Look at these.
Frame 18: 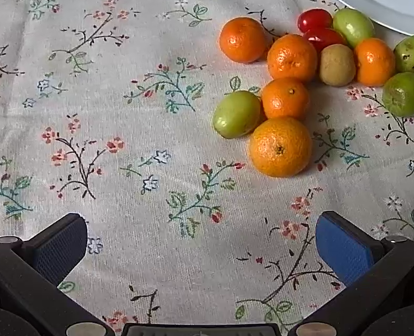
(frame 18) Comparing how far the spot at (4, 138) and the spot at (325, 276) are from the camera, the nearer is the spot at (325, 276).
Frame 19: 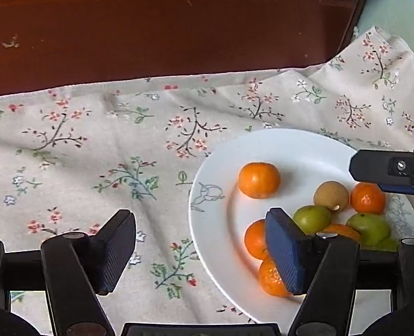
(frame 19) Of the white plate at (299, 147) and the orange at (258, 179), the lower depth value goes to the orange.
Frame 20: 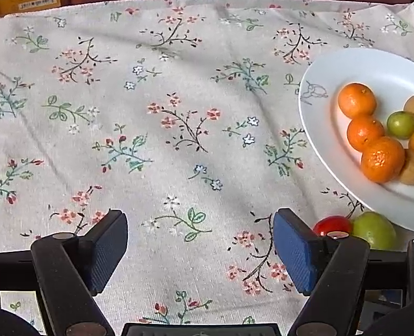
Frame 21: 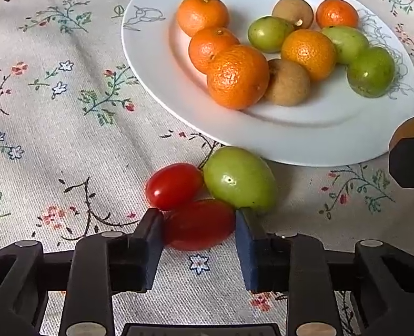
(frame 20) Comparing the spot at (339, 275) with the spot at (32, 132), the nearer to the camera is the spot at (339, 275).
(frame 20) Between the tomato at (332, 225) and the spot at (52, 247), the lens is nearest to the spot at (52, 247).
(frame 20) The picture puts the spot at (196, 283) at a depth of 222 millimetres.
